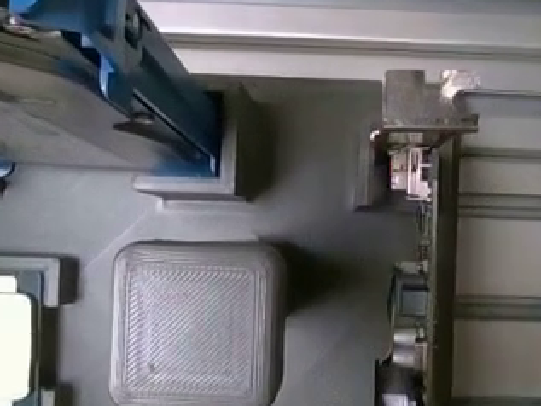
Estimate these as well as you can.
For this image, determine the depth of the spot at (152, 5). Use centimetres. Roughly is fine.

Roughly 27 cm

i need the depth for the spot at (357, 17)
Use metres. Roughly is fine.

Roughly 0.26 m

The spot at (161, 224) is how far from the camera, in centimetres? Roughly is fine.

Roughly 26 cm

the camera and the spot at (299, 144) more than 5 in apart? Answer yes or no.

Yes

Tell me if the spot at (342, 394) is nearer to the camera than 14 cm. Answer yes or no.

No

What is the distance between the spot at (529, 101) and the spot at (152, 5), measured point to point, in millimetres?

Roughly 152 mm

